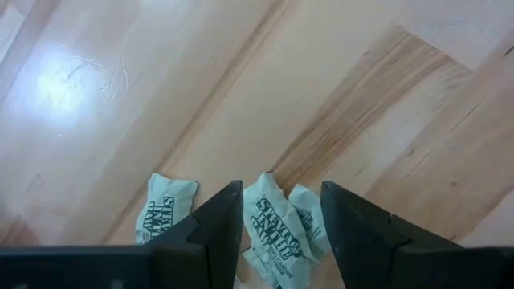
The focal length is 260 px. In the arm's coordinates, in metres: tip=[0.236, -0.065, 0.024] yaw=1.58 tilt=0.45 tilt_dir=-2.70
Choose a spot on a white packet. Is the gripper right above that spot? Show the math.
White packet: pixel (303, 199)
Where the gripper would land: (289, 185)
Gap right in the image: about 0.007 m
Gap up in the image: about -0.006 m
Image right, in the arm's axes = (cos(yaw), sin(yaw)) = (cos(1.58), sin(1.58)) = (-0.009, 1.000)
Image up, in the arm's axes = (-sin(yaw), cos(yaw)) = (-1.000, -0.009)
Move = gap right * image right + gap up * image up = 0.007 * (-0.009, 1.000) + (-0.006) * (-1.000, -0.009) = (0.006, 0.007) m
Goal = tip + move = (0.236, -0.065) + (0.006, 0.007) = (0.242, -0.058) m
Length of the move = sqrt(0.006^2 + 0.007^2) = 0.009 m
Lined up (within 0.02 m)? 0.009 < 0.02, so yes
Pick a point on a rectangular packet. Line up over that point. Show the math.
Rectangular packet: pixel (271, 219)
Where the gripper would land: (289, 185)
Gap right in the image: about -0.009 m
Gap up in the image: about -0.016 m
Image right, in the arm's axes = (cos(yaw), sin(yaw)) = (cos(1.58), sin(1.58)) = (-0.009, 1.000)
Image up, in the arm's axes = (-sin(yaw), cos(yaw)) = (-1.000, -0.009)
Move = gap right * image right + gap up * image up = -0.009 * (-0.009, 1.000) + (-0.016) * (-1.000, -0.009) = (0.016, -0.009) m
Goal = tip + move = (0.236, -0.065) + (0.016, -0.009) = (0.252, -0.074) m
Length of the move = sqrt(0.016^2 + (-0.009)^2) = 0.018 m
Lined up before moving (within 0.02 m)? 0.018 < 0.02, so yes
